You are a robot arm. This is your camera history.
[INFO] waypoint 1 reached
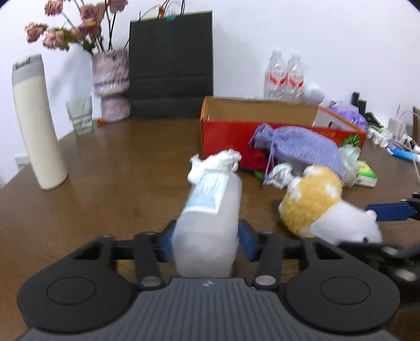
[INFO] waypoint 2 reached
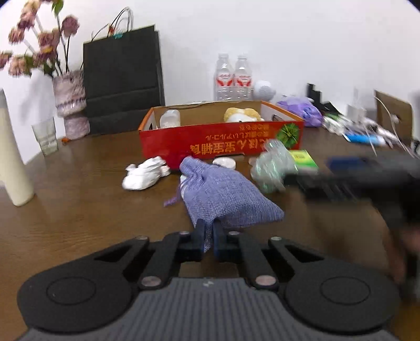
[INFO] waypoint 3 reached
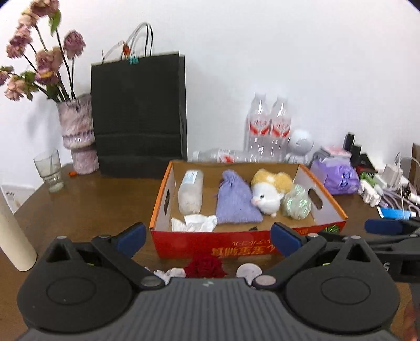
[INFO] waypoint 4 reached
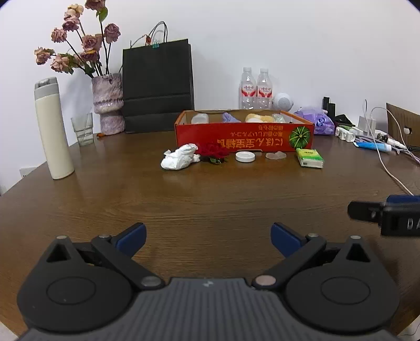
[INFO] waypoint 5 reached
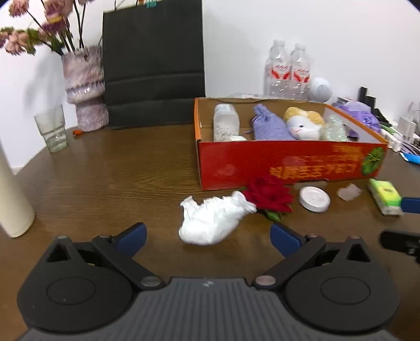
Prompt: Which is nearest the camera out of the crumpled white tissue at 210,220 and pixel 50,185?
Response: the crumpled white tissue at 210,220

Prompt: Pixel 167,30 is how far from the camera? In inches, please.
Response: 13.5 inches

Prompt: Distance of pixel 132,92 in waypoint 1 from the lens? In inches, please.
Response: 20.7 inches

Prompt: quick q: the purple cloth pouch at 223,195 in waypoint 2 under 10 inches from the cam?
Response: yes

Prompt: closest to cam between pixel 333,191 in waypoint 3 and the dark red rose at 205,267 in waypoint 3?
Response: the dark red rose at 205,267 in waypoint 3

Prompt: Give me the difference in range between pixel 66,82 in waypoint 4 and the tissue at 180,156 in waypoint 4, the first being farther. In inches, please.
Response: 12.7 inches

